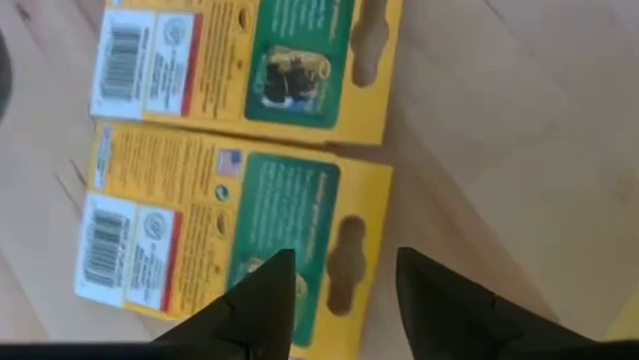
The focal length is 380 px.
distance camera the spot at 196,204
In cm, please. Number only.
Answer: 13.7
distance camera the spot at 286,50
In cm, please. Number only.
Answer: 13.4
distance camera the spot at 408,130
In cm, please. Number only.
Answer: 12.8
